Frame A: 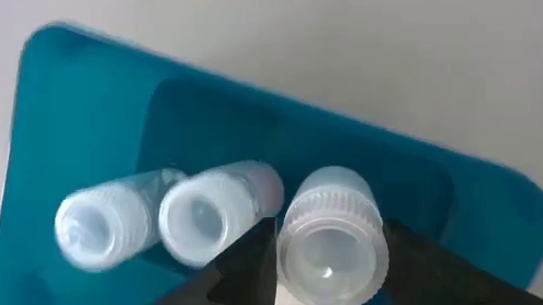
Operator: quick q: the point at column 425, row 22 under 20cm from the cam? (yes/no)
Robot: Yes.
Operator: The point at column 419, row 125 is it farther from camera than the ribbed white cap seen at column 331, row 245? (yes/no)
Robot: Yes.
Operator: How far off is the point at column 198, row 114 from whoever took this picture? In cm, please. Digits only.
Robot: 18.9
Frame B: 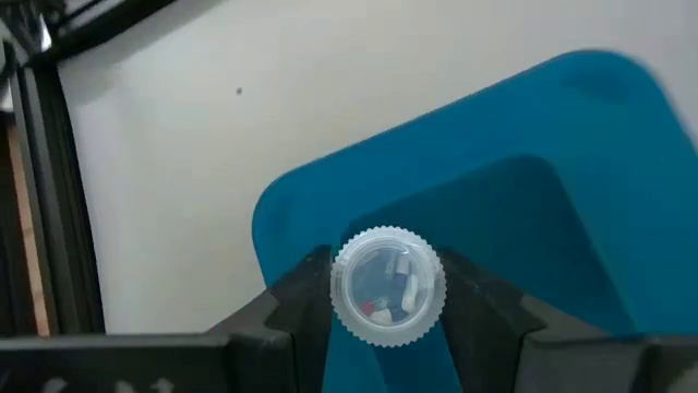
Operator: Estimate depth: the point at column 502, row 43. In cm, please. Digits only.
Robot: 17.4
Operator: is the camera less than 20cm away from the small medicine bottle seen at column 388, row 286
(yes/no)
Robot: Yes.
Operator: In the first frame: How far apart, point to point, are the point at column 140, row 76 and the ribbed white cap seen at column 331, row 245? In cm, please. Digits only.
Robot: 14.0
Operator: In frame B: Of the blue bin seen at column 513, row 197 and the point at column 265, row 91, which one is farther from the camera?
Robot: point at column 265, row 91
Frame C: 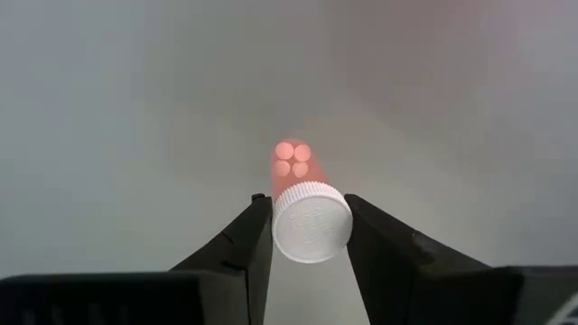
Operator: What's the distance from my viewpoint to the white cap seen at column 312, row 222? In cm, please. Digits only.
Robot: 9.2
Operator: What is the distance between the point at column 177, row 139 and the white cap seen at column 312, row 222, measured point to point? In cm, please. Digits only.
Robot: 10.1
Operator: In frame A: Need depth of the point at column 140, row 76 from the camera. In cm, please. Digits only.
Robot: 18.6
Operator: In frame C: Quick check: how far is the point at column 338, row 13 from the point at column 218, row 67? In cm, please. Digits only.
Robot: 6.3
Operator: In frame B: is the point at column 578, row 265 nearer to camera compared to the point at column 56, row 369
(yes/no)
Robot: No.
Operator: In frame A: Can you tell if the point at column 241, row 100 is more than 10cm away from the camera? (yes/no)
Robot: Yes.
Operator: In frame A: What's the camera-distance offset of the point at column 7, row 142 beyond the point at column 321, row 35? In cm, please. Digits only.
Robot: 5.8
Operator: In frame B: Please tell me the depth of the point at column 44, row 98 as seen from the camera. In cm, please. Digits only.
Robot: 22.6
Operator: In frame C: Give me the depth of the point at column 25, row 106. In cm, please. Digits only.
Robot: 15.3
